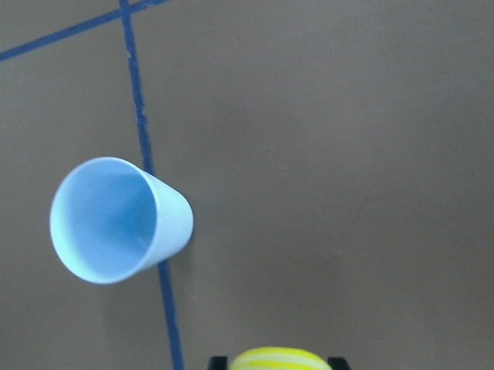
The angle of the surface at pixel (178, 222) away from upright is 6°.
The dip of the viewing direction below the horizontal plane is 75°.
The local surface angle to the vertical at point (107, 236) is 4°.
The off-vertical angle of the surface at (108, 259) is 6°.
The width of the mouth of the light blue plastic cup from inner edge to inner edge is 7.2 centimeters.
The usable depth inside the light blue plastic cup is 8.0 centimeters.
